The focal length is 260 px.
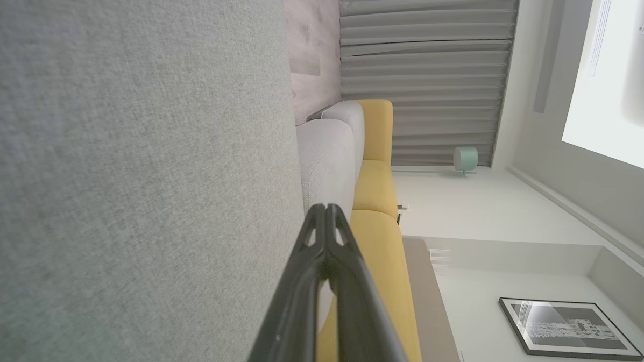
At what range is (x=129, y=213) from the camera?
114mm

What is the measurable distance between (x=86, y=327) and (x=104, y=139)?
74 mm

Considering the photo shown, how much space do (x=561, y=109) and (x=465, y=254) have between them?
192.9 cm

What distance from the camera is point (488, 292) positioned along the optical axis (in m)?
1.77

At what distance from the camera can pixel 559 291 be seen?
1.73 meters

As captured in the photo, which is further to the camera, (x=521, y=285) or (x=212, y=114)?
(x=521, y=285)

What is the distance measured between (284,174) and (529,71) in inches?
152.93

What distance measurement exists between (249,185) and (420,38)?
362.5 cm

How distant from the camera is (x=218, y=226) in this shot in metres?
0.17

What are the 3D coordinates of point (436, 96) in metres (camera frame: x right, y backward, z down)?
(1.447, -3.357, -1.080)

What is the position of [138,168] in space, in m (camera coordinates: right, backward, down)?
(-0.083, -0.118, -0.006)

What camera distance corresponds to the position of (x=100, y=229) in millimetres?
102

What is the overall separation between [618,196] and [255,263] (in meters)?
2.90

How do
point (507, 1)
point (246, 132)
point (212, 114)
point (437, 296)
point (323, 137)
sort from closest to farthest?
1. point (212, 114)
2. point (246, 132)
3. point (323, 137)
4. point (437, 296)
5. point (507, 1)

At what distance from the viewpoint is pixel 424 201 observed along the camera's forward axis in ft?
8.47

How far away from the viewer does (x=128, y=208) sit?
0.372 feet

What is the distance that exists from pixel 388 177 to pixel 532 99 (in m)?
2.19

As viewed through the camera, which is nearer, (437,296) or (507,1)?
(437,296)

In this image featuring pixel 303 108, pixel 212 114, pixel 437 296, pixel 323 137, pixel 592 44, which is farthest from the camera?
pixel 592 44

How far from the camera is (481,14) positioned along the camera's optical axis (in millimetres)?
2978

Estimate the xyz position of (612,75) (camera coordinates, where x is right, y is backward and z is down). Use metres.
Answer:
(2.452, -2.098, -0.896)

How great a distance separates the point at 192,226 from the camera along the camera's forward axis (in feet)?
0.50

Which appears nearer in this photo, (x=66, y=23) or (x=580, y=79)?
(x=66, y=23)
